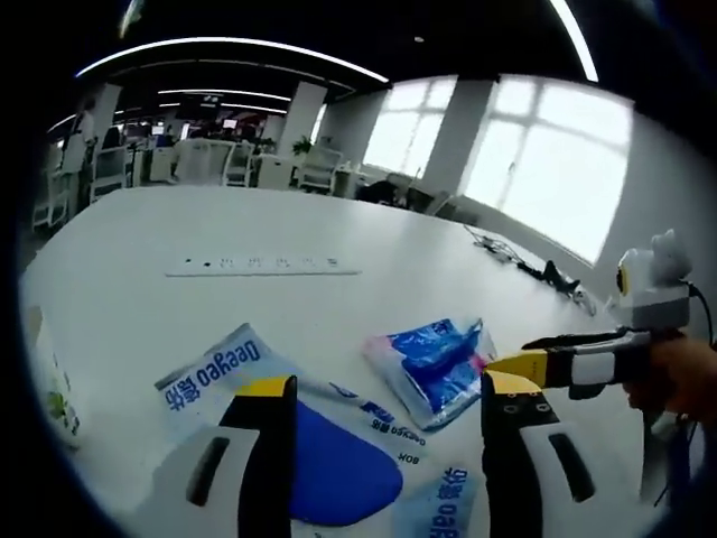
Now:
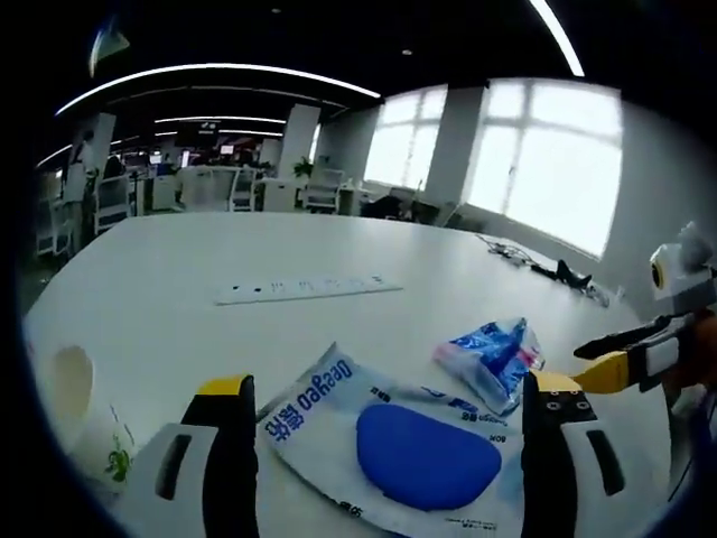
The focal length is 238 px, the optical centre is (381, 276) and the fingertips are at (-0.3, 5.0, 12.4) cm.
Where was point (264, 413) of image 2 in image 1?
[167, 382]
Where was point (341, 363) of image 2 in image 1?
[249, 344]
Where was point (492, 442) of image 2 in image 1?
[399, 461]
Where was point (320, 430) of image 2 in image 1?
[211, 408]
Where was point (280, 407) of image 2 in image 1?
[180, 378]
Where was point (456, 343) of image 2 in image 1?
[391, 339]
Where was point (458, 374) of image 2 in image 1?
[383, 376]
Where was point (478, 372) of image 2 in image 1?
[400, 377]
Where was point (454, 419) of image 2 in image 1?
[359, 426]
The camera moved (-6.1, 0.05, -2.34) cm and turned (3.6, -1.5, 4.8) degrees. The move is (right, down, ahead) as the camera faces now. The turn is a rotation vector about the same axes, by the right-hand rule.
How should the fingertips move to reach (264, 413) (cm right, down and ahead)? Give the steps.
In image 1: (167, 382)
Lens distortion: too large to triangulate
Depth ≈ 12.2 cm
Right of the camera ≈ -7.6 cm
Down from the camera ≈ 8.9 cm
Offset = (right, down, depth) - fingertips = (-7.6, 8.9, 12.2) - (-0.3, 5.0, 12.4) = (-7.3, 3.9, -0.2) cm
Would the fingertips close on that exact spot? no
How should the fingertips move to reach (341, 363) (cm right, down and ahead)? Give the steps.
In image 1: (249, 344)
Lens distortion: too large to triangulate
Depth ≈ 18.3 cm
Right of the camera ≈ -3.3 cm
Down from the camera ≈ 7.1 cm
Offset = (right, down, depth) - fingertips = (-3.3, 7.1, 18.3) - (-0.3, 5.0, 12.4) = (-3.0, 2.1, 5.9) cm
Would the fingertips close on that exact spot? no
